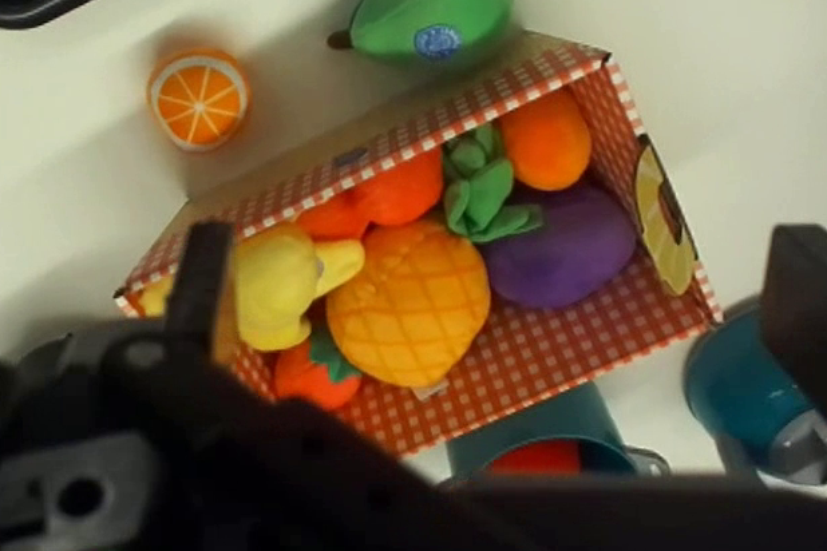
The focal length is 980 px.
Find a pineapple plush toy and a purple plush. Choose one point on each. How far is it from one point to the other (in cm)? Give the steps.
Pineapple plush toy: pixel (404, 313), depth: about 51.9 cm
Purple plush: pixel (553, 264), depth: about 52.7 cm
Difference across the image: about 8.4 cm
Depth difference = 52.7 - 51.9 = 0.8 cm
Total distance = sqrt(difference across the image^2 + depth difference^2) = sqrt(8.4^2 + 0.8^2) = 8.4 cm
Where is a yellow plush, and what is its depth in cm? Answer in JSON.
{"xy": [285, 270], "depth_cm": 46.9}
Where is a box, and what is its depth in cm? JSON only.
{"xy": [542, 351], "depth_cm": 54.8}
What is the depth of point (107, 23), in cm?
52.3
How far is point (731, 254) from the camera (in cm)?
62.2
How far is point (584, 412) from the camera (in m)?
0.60
